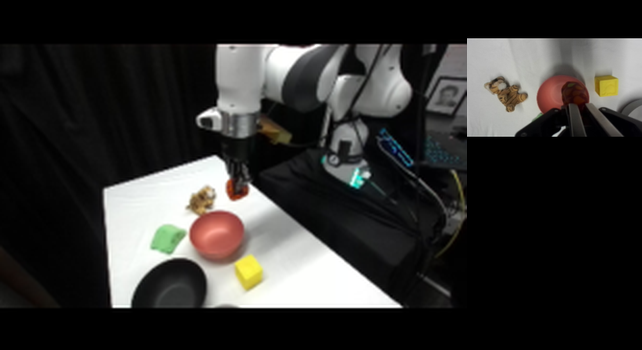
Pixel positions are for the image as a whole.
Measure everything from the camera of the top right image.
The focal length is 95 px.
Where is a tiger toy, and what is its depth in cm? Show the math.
Location: (506, 94)
Edge pixels: (495, 79), (518, 103)
Size in pixels = sqrt((518 - 495)^2 + (103 - 79)^2) = 33 px
Physical size: about 12.1 cm
Depth = focal length * physical size / size in pixels = 95 * 12.1 / 33 = 34.8 cm
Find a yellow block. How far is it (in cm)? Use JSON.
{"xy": [606, 85], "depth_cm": 30.1}
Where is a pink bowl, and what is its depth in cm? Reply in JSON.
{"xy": [550, 95], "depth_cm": 36.8}
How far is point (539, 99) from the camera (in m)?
0.330
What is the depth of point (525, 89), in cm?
37.8
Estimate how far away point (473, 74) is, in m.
0.373
